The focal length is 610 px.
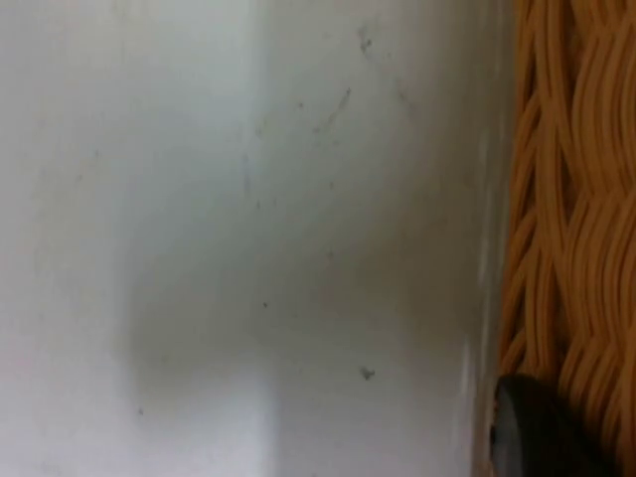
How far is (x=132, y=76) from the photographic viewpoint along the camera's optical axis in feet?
0.351

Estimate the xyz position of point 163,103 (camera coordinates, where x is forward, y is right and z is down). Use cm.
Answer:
(11.0, -2.8, -2.6)

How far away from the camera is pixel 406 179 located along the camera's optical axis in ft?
0.432

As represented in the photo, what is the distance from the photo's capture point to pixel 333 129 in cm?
12.4

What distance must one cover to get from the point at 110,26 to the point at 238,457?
86 mm

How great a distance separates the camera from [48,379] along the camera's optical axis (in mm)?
109

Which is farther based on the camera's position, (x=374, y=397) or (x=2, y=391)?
(x=374, y=397)

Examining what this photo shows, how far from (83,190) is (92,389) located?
0.036m

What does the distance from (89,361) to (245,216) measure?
0.039m

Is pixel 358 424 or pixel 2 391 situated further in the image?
pixel 358 424

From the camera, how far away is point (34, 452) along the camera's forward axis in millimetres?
110

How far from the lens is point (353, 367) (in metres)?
0.134

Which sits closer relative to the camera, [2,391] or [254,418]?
[2,391]

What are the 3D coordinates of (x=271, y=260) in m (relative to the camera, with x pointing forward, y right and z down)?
(0.123, -0.010, 0.002)

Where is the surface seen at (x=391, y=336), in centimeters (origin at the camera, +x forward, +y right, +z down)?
(13.7, 1.6, 2.0)

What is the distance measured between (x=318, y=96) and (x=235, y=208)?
2.8 cm

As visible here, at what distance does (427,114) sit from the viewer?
13.1 cm

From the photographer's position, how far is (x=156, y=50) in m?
0.108

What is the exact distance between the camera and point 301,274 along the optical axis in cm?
12.6

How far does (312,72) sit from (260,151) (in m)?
0.019

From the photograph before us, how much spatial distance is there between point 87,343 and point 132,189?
29mm
